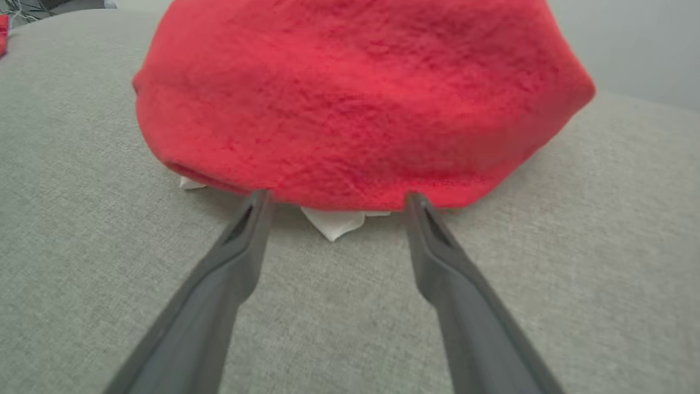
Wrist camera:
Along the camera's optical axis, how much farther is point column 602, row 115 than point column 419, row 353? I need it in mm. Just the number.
125
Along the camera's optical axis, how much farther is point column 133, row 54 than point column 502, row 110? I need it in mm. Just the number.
191
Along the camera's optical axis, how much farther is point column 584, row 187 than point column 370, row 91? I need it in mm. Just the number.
68
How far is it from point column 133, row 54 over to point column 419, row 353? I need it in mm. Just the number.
371
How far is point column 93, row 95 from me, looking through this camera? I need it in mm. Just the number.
260
